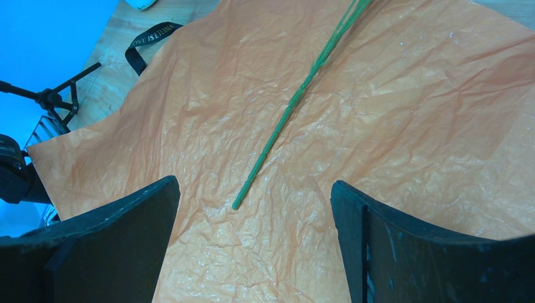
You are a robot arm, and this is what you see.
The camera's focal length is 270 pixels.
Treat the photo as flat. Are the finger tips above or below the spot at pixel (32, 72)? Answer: below
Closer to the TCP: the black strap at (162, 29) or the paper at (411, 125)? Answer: the paper
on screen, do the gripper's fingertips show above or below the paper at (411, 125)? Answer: below
